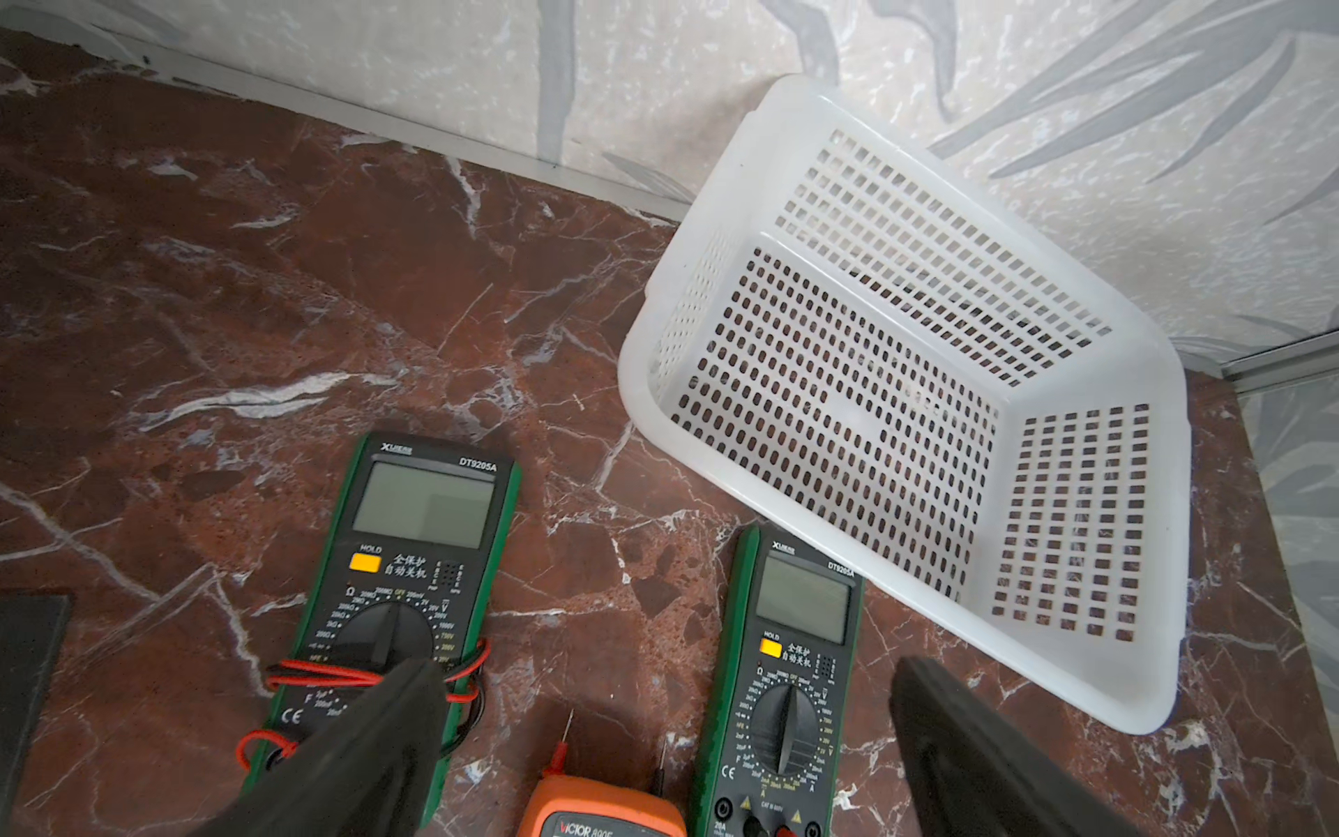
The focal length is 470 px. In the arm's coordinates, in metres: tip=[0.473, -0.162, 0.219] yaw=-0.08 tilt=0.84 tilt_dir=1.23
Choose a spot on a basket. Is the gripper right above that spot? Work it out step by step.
Basket: at (851, 405)
Going straight down, the gripper lands at: (570, 619)
Gap right in the image ≈ 0.208 m
Gap up in the image ≈ 0.144 m
Image right, in the arm's axes = (cos(yaw), sin(yaw)) = (cos(-0.08), sin(-0.08)) = (0.997, -0.080)
Image up, in the arm's axes = (-sin(yaw), cos(yaw)) = (0.080, 0.997)
Move = gap right × image right + gap up × image up = 0.208 × (0.997, -0.080) + 0.144 × (0.080, 0.997) = (0.219, 0.127) m
Goal = tip + move = (0.473, -0.162) + (0.219, 0.127) = (0.692, -0.035) m
Distance to move = √(0.219² + 0.127²) = 0.253 m
Lined up (within 0.02 m)? 0.253 ≥ 0.02, so no
